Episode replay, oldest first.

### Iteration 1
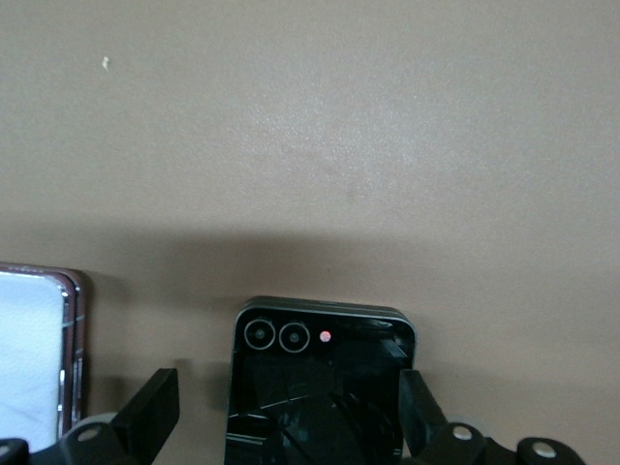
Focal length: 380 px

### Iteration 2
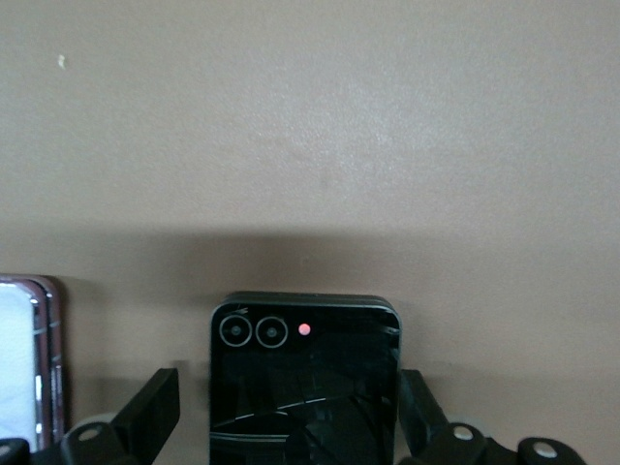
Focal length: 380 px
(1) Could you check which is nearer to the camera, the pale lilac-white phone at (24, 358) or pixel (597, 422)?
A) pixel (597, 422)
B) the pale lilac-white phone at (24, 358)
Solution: B)
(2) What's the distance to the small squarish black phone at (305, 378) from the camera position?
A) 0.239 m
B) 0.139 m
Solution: B)
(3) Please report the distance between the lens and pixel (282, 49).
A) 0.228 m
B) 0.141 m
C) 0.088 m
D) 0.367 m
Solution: B)
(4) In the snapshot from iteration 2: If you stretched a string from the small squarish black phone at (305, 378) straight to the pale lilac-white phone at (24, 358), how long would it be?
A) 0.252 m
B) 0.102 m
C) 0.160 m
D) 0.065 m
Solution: B)

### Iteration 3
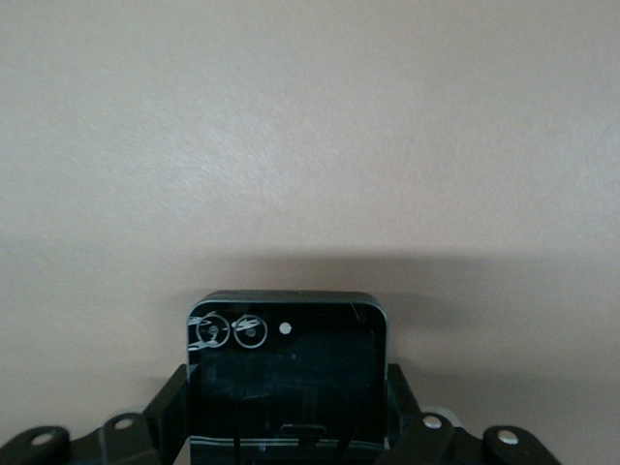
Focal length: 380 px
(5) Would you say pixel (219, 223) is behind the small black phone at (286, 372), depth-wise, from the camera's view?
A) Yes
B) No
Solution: A)
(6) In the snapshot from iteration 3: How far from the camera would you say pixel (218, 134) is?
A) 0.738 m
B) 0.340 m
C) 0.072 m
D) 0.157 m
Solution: D)
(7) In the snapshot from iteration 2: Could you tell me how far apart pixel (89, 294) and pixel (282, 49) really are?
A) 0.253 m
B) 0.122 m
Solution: B)

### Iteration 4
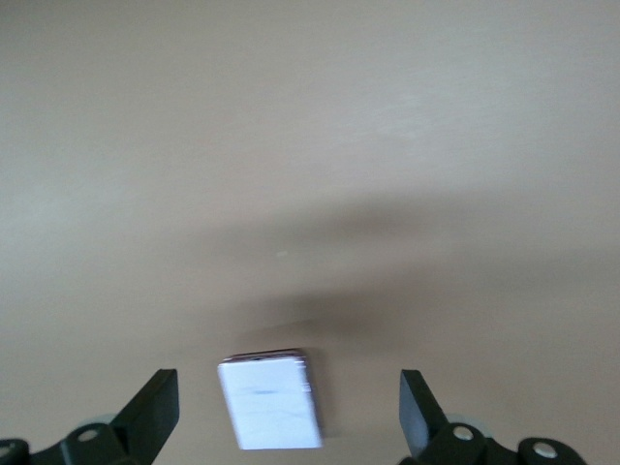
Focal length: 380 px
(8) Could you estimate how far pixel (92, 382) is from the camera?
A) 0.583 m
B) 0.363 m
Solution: B)
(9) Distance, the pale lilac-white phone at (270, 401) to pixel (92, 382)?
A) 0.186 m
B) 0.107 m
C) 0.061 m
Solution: A)
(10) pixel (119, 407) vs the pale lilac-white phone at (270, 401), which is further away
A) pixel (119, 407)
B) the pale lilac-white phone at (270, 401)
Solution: A)
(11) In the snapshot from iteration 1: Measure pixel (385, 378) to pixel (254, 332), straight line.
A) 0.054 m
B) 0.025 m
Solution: A)
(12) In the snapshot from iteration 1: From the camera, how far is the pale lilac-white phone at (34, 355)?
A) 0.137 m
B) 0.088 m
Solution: A)

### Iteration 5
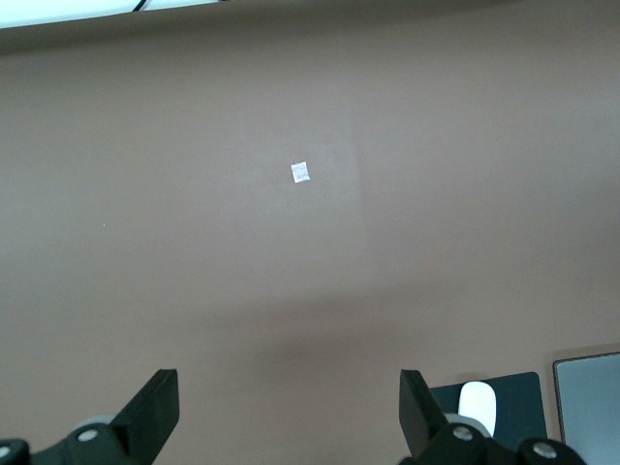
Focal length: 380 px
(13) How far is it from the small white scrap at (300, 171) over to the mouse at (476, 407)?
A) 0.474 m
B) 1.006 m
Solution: A)
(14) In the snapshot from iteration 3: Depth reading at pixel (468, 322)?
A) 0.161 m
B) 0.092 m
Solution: A)

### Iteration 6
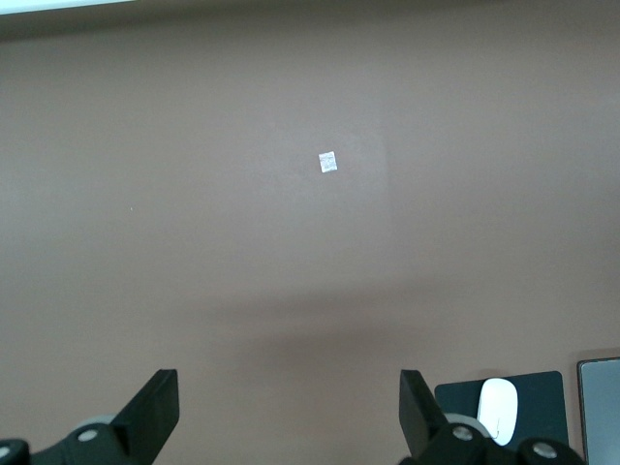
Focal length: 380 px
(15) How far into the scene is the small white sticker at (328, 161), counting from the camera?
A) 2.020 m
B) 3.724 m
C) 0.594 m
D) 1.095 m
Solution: C)
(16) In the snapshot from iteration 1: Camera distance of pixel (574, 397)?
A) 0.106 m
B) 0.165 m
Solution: B)
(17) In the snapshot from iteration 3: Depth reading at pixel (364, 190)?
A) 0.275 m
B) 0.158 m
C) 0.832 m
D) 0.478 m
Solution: B)
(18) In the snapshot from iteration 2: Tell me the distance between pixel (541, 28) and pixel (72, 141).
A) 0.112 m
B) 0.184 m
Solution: B)
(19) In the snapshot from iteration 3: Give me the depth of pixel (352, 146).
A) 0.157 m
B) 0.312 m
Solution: A)
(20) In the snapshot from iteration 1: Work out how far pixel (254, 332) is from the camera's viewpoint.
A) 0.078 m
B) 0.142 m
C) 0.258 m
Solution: B)
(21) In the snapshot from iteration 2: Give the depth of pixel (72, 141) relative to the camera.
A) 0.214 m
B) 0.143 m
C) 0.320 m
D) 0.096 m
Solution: B)
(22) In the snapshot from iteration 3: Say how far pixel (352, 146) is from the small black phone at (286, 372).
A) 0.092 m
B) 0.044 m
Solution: A)
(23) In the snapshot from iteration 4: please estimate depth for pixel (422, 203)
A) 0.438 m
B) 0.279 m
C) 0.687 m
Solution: B)
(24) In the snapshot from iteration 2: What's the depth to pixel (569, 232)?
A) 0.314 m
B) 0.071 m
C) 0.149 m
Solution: C)
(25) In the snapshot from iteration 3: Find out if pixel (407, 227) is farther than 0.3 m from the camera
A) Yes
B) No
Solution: B)
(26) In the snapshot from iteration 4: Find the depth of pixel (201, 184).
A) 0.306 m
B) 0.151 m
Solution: A)
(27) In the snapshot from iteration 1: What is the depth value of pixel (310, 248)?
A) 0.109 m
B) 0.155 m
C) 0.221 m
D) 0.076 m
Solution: B)
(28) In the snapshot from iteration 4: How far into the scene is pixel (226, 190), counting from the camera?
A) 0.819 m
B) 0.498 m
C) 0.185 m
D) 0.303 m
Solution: D)
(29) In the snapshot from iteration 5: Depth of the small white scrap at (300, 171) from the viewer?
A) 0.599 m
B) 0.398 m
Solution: A)
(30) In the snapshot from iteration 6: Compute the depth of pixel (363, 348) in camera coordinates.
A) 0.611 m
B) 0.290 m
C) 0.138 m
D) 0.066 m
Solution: A)
